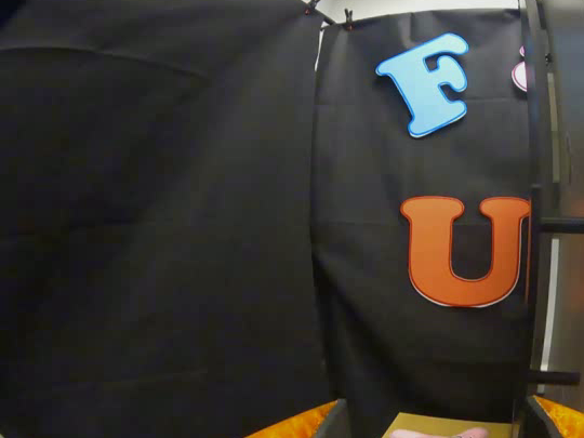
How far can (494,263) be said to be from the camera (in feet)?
2.119

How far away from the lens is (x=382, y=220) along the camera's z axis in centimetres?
80.9

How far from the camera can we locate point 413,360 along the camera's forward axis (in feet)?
2.464

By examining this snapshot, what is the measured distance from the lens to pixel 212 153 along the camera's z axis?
75.6cm

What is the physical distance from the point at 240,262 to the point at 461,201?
529 millimetres

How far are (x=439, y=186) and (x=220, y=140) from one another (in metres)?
0.518

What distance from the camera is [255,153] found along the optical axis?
837 millimetres

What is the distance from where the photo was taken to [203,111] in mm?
732

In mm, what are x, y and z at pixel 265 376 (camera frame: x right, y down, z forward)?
(-101, 441, 815)

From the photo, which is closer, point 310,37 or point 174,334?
point 174,334

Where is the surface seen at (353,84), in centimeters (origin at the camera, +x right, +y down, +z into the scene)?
(13.2, -41.4, 88.0)

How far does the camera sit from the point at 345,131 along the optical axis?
880 mm

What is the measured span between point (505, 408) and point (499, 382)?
0.092 metres

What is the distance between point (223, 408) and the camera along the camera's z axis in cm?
71.8

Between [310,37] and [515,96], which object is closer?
[515,96]

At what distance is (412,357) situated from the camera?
0.753 metres

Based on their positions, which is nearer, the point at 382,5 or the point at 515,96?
the point at 515,96

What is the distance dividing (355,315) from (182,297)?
435 millimetres

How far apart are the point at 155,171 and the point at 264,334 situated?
1.640 ft

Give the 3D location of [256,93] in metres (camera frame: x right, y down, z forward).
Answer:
(-0.115, -0.348, 0.826)

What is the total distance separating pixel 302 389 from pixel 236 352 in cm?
26.8
